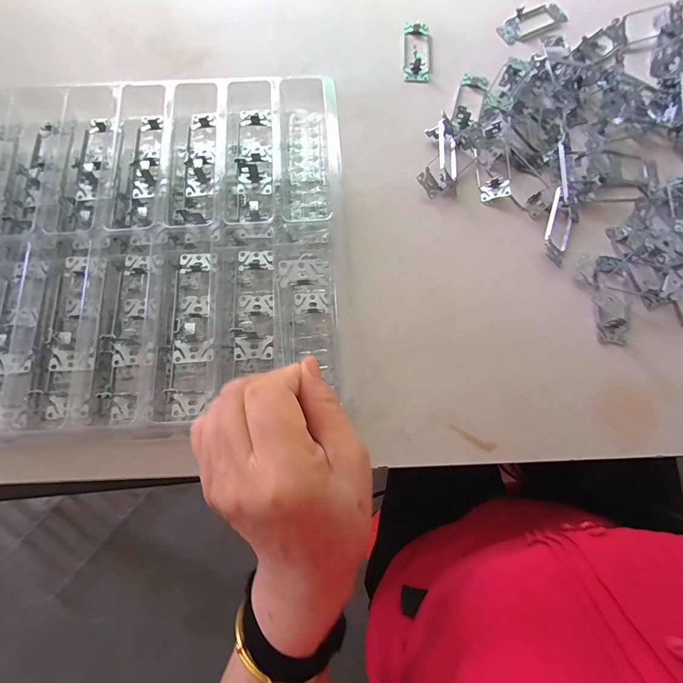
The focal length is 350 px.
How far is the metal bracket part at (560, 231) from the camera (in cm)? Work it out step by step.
Edges: (561, 186), (558, 266)
Real span ≈ 9.4 cm
Apparent span = √((561 − 558)² + (266 − 186)²) = 80 px
Distance = focal length × real span ÷ apparent span = 350 × 9.4 ÷ 80 = 41.1 cm
